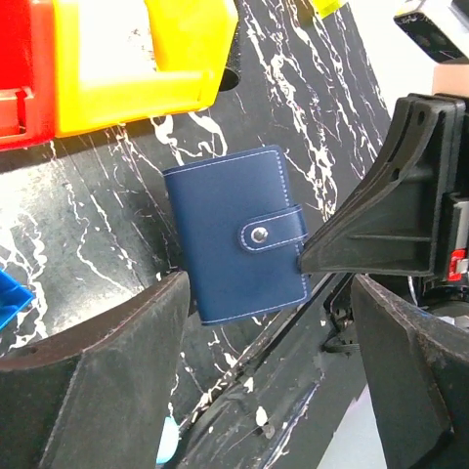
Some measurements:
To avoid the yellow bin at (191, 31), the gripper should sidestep right.
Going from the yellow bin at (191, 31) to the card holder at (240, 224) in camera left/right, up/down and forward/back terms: 3.6 centimetres right, 13.1 centimetres down and 2.0 centimetres back.
